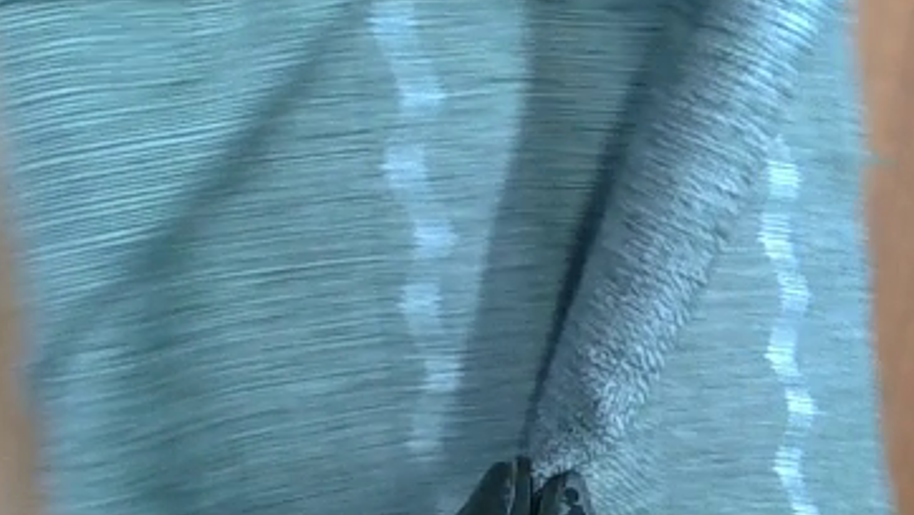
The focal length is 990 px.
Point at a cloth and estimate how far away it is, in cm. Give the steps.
Location: (377, 218)
Edges: (6, 205), (860, 209)
Apparent size = sqrt((860 - 6)**2 + (209 - 205)**2) = 854 px
Actual size ~ 14.8 cm
Depth = focal length * actual size / apparent size = 990 * 14.8 / 854 = 17.2 cm
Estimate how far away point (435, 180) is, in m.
0.160
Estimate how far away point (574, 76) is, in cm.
16.4
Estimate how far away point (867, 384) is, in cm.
20.0
